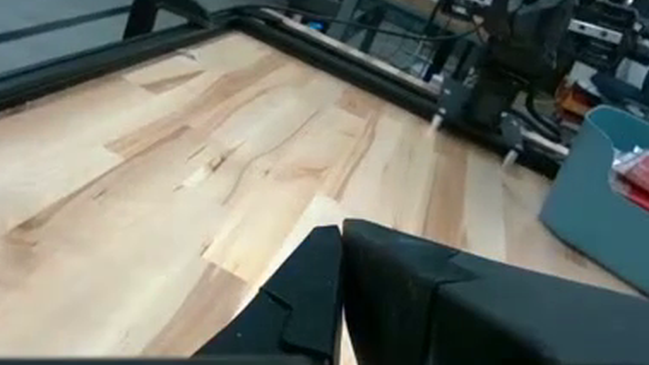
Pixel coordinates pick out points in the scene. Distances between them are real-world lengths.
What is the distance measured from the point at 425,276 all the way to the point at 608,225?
0.568 m

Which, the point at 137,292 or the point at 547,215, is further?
the point at 547,215

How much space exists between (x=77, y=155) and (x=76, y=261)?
0.360 feet

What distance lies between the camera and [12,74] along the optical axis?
0.413 metres

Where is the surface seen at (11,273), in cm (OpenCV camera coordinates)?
(-16.6, 4.8, 28.4)

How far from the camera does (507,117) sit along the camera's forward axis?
0.743 m

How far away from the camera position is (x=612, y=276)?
1.880 feet

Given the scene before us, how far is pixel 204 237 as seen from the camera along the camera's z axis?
37.4cm

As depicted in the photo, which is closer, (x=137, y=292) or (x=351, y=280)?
(x=351, y=280)

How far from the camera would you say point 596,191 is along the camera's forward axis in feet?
1.866

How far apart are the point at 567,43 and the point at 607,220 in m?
0.207

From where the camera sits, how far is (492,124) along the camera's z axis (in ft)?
2.460

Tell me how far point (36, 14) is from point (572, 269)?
2.464 meters

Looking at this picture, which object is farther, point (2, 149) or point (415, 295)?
point (2, 149)

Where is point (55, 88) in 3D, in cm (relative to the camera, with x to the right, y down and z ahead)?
(-22.5, -7.9, 44.5)

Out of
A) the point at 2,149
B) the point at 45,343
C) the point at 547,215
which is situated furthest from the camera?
the point at 547,215

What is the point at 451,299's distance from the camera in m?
0.060

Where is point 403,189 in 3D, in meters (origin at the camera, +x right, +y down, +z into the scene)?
(0.077, 0.006, 0.559)

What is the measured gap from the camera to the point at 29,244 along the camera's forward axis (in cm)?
30.5

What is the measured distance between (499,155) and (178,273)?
21.37 inches

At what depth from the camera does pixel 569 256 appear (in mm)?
577

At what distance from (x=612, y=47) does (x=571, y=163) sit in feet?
0.529

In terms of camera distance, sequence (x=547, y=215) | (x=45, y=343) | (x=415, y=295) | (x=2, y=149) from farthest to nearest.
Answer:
1. (x=547, y=215)
2. (x=2, y=149)
3. (x=45, y=343)
4. (x=415, y=295)
